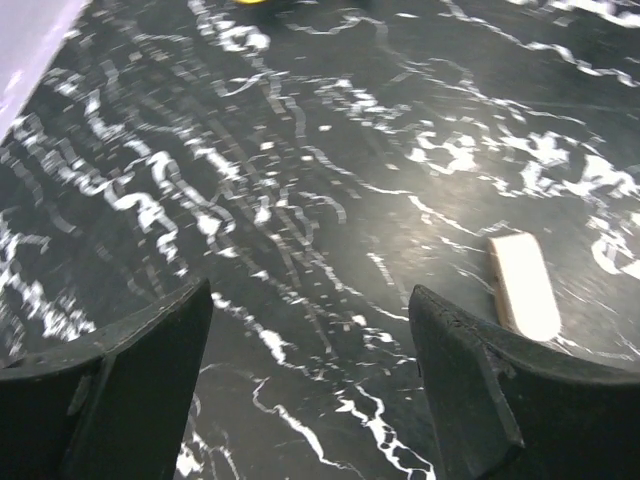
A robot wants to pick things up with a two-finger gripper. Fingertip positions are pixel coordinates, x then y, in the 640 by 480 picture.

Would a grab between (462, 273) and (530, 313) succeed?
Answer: No

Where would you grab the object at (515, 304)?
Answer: [[477, 289], [557, 277]]

